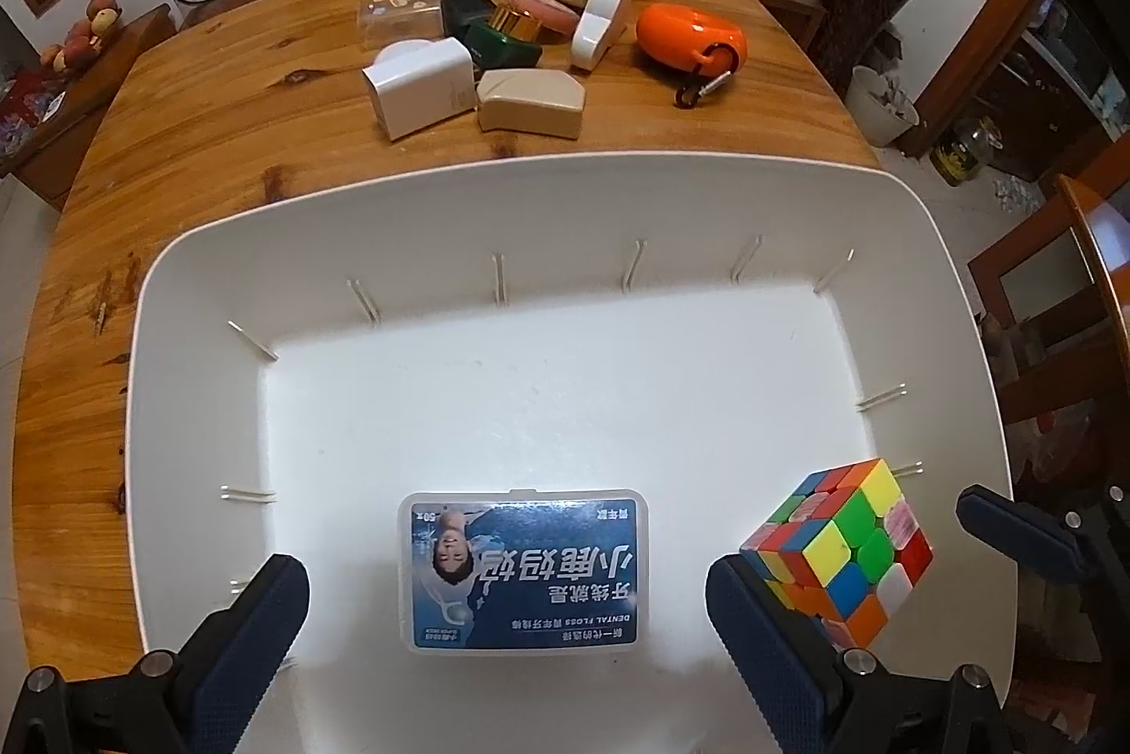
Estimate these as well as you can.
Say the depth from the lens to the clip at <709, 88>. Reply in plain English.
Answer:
The camera is separated from the clip at <709, 88> by 0.228 m.
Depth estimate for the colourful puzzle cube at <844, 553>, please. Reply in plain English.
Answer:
The colourful puzzle cube at <844, 553> appears at a camera distance of 0.134 m.
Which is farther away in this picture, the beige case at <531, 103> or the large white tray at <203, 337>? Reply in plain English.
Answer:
As for the beige case at <531, 103> and the large white tray at <203, 337>, the farther away is the beige case.
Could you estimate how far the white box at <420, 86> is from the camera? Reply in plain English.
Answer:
The estimated depth of the white box at <420, 86> from the camera is 0.205 m.
